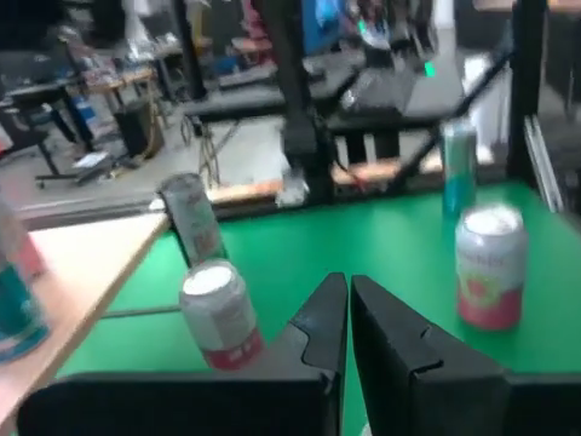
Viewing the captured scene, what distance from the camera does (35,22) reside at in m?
0.24

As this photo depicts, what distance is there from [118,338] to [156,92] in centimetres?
498.2

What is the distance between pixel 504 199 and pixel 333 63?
0.86 meters

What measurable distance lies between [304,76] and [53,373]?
20.85 inches

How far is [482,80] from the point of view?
0.61 meters

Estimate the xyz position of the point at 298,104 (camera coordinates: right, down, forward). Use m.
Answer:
(0.014, -0.187, 0.650)

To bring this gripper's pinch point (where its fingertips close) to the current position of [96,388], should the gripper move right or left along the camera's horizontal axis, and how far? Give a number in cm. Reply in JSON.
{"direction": "left", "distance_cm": 3.3}

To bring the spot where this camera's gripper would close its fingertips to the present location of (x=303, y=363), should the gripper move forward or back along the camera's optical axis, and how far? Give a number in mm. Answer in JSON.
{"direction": "back", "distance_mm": 50}

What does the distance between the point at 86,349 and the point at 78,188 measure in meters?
3.78

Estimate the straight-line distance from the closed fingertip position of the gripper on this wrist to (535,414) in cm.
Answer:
7.5

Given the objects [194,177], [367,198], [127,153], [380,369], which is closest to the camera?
[380,369]

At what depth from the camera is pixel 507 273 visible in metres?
0.36

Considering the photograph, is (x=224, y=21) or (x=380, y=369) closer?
(x=380, y=369)

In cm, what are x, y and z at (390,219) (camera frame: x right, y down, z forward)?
(16.8, 0.3, 64.9)

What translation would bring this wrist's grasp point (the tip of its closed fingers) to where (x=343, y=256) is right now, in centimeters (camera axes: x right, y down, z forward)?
(6.3, 3.7, 47.6)

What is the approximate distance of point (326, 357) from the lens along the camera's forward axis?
2.40 inches

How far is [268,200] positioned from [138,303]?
317mm

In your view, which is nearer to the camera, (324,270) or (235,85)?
(324,270)

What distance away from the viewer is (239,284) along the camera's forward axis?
383mm

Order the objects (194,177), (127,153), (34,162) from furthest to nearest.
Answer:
(34,162)
(127,153)
(194,177)

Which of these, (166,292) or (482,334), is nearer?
(482,334)

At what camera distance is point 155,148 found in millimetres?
4386

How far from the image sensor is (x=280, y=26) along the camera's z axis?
1.935ft

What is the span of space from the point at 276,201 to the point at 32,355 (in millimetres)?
531

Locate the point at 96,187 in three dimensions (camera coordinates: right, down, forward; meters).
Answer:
(-1.820, -0.290, 3.781)

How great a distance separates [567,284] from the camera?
43.8 cm

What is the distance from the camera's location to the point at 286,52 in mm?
610
